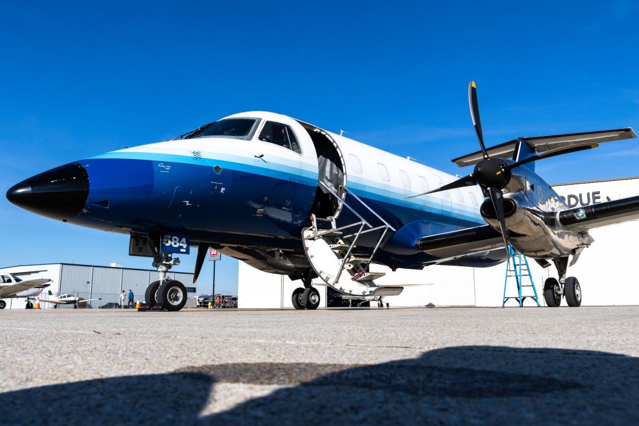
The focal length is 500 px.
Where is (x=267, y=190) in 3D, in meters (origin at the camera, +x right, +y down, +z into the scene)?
(-1.06, -0.45, 10.27)

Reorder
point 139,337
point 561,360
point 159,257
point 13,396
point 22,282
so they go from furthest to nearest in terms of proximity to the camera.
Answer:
1. point 22,282
2. point 159,257
3. point 139,337
4. point 561,360
5. point 13,396

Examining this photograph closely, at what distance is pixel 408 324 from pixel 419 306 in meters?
24.8

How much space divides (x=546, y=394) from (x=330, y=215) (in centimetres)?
1054

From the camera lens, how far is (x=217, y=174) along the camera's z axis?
31.4ft

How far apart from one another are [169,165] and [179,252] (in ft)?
6.04

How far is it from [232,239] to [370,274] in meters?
3.24

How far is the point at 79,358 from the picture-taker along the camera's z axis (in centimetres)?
273

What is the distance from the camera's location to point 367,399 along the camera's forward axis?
171 centimetres

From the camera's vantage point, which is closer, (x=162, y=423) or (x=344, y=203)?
(x=162, y=423)

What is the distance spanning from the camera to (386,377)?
210 centimetres

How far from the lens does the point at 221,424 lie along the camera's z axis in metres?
1.43

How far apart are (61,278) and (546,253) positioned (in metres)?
52.7

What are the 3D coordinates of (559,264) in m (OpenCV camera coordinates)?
(6.11, 1.32, 12.75)

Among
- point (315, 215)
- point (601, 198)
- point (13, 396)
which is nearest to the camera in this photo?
point (13, 396)

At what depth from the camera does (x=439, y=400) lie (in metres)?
1.68

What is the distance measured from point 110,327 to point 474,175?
23.5 ft

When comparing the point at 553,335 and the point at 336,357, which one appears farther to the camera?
the point at 553,335

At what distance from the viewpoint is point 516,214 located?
10201 mm

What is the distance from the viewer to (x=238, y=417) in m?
1.49

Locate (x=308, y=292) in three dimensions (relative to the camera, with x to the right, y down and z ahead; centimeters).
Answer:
(-30, 224, 1405)

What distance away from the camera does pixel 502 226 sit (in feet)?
32.7

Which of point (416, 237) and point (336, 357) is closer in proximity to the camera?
point (336, 357)
